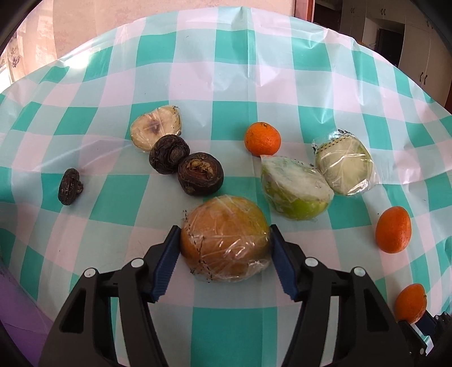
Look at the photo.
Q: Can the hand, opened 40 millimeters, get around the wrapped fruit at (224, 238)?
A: No.
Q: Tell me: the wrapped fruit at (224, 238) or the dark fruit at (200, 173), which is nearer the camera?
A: wrapped fruit
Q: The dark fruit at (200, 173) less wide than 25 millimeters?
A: No.
